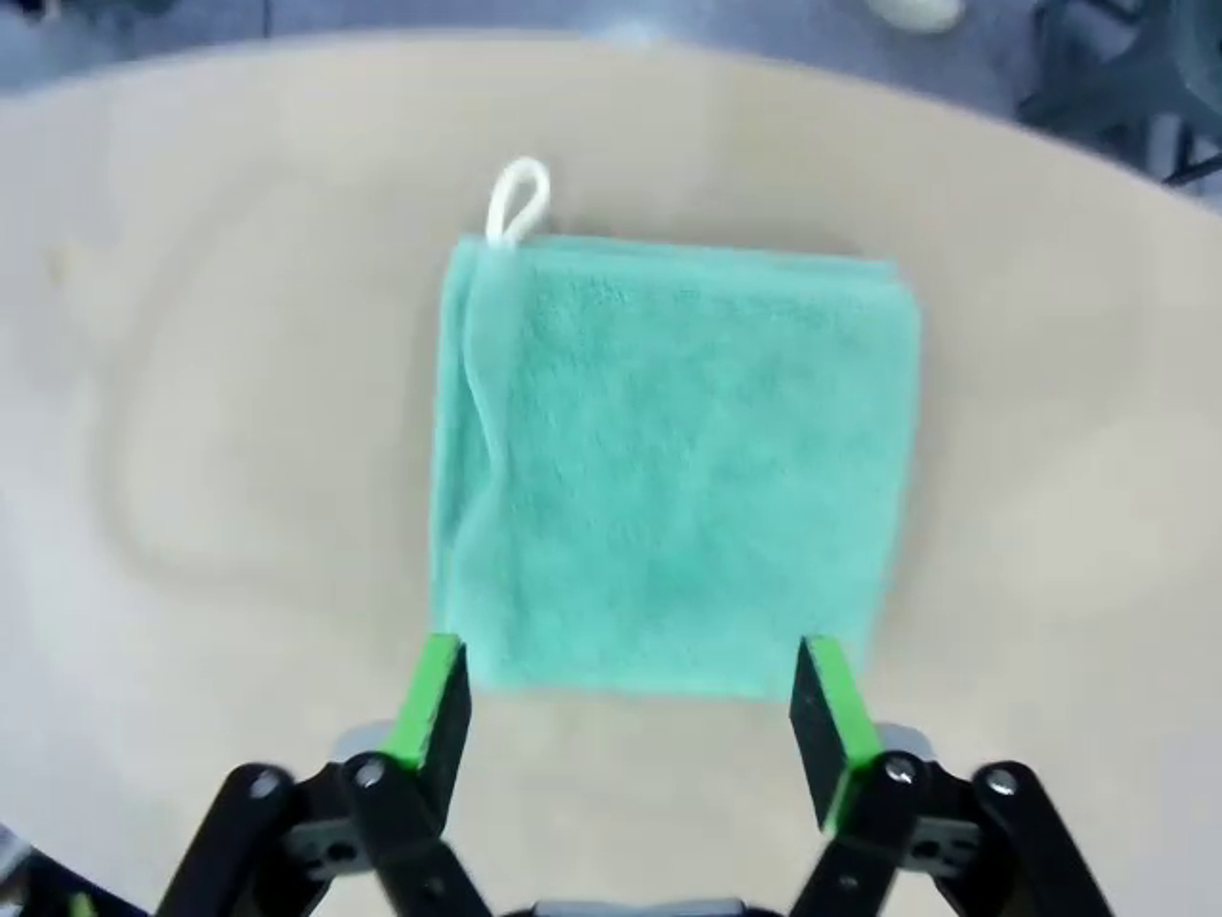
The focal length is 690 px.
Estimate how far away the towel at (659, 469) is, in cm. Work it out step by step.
Real size ~ 17.7 cm
Opposite edges: (433, 457), (904, 482)
Size in the image = sqrt((904 - 433)**2 + (482 - 457)**2) = 472 px
Depth = focal length * real size / size in the image = 690 * 17.7 / 472 = 25.9 cm
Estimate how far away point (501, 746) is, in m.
0.309
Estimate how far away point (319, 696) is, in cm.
31.1
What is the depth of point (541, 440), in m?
0.245
